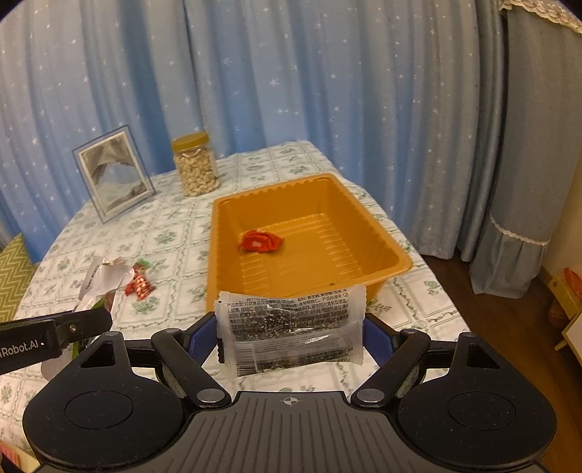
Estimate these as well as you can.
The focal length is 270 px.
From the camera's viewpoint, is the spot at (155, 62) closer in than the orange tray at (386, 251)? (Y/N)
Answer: N
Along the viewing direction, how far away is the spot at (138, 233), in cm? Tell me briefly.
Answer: Looking through the camera, the spot at (138, 233) is about 52.6cm away.
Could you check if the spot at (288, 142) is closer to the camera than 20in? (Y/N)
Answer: N
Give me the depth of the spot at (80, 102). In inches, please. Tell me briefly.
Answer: The spot at (80, 102) has a depth from the camera of 25.0in.
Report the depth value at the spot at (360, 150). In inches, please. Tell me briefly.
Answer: Looking through the camera, the spot at (360, 150) is about 39.4in away.
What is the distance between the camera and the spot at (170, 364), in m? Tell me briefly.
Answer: The distance from the camera to the spot at (170, 364) is 0.069m.
